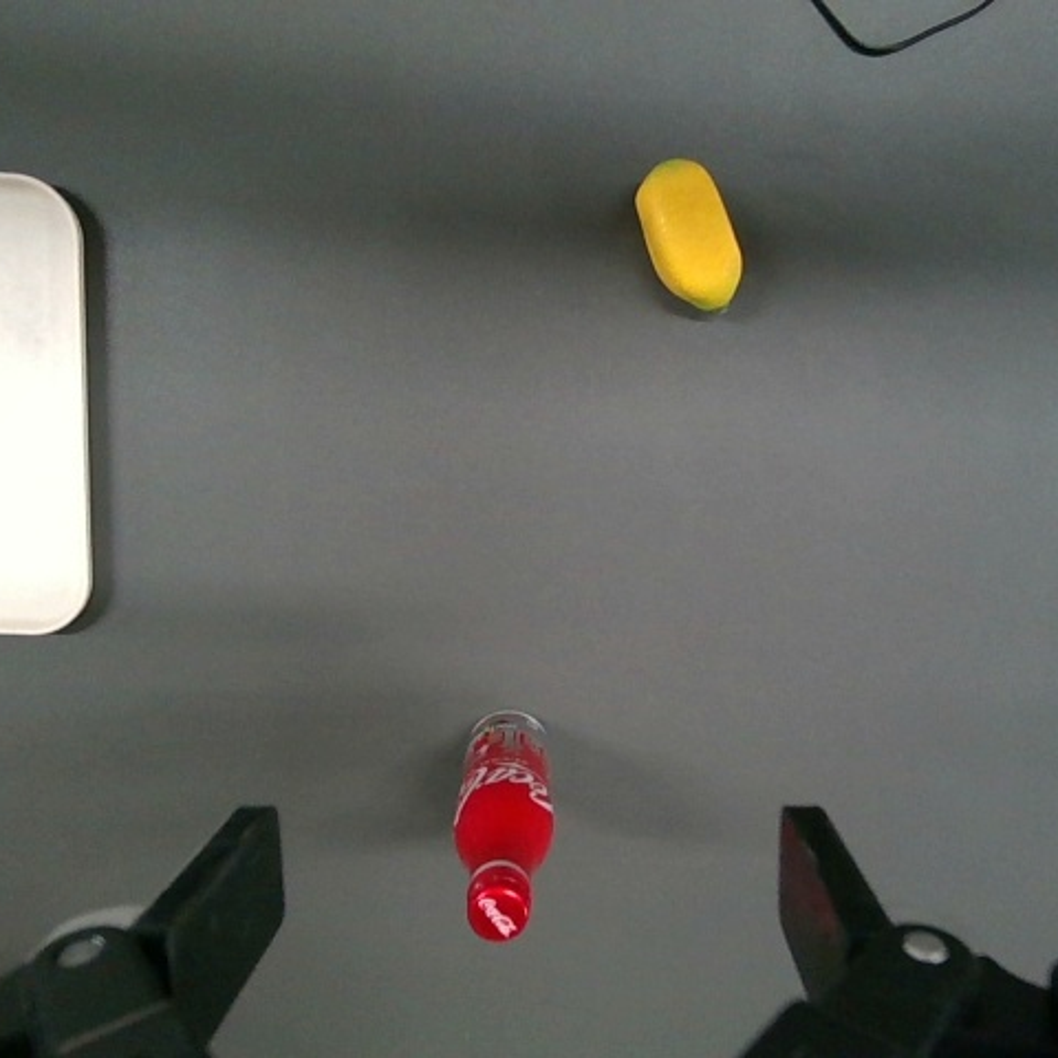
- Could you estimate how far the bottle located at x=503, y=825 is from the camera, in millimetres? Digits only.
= 408
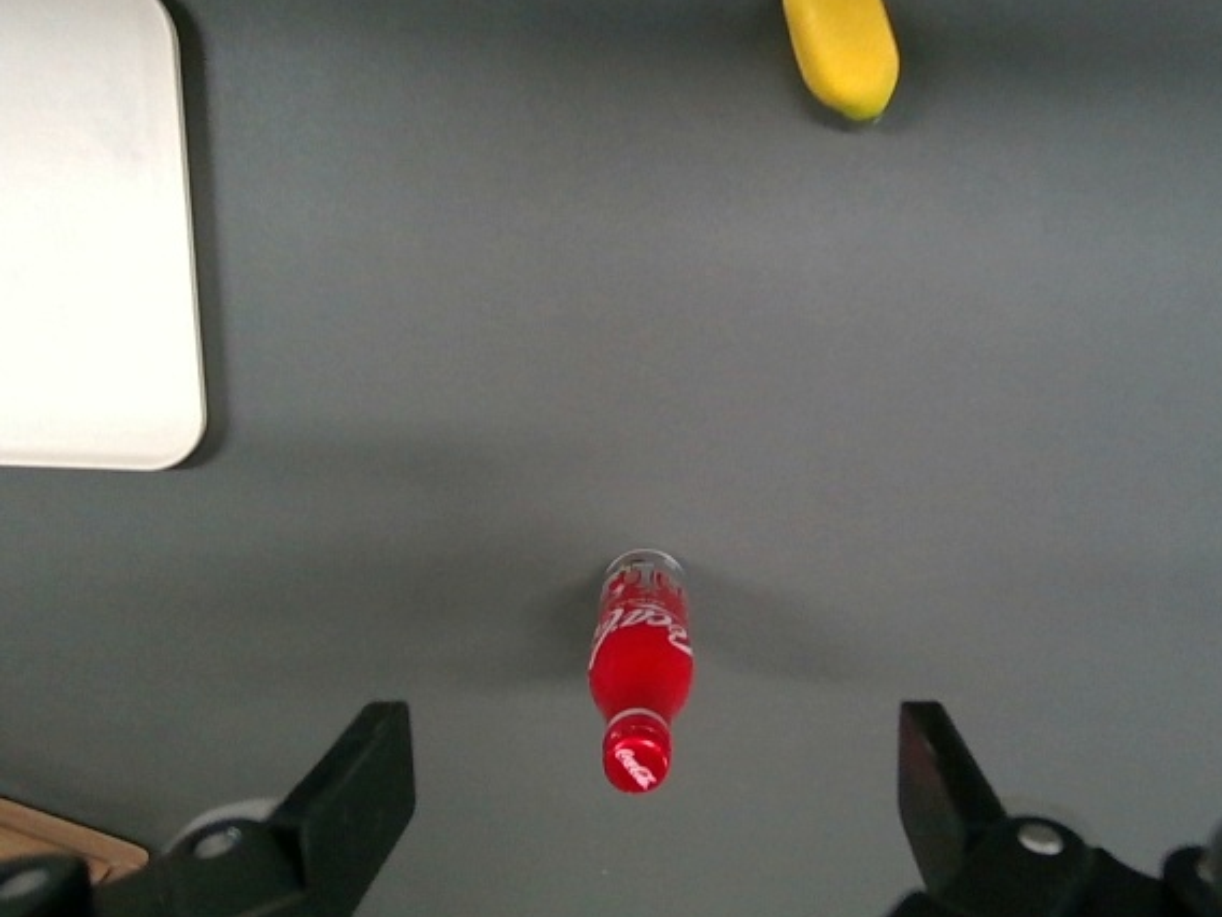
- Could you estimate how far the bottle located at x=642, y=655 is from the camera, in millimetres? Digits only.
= 386
